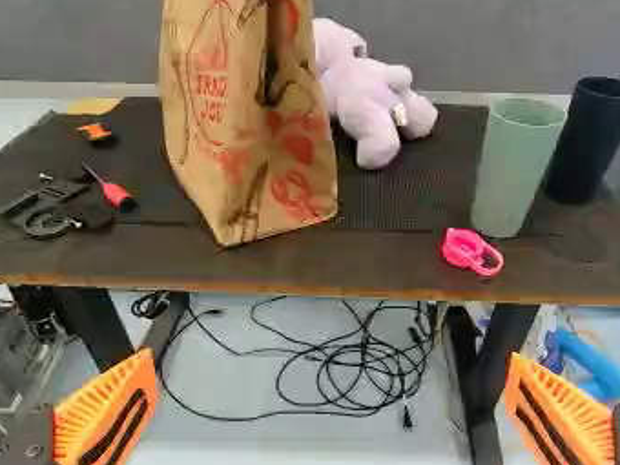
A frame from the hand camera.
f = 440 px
Operator: Please tell me the depth of the paper bag at (203, 155) as seen from the camera. [meters] Return JSON.
Robot: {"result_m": 0.605}
Operator: At what distance from the camera does the plush toy at (371, 108) appear, in meters? Return JSON.
Robot: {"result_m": 0.747}
Operator: camera to the desk at (360, 265) longer than camera to point (35, 389)? Return JSON.
Robot: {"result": false}
Operator: How far is point (599, 22) from the desk at (360, 265), in meters? Return JSON.
Robot: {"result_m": 0.781}
Operator: How far is point (177, 392) from me, looking through this camera, in meters? Return JSON.
Robot: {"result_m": 1.155}
Operator: Camera distance of point (582, 174), in meters? Return JSON.
Robot: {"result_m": 0.637}
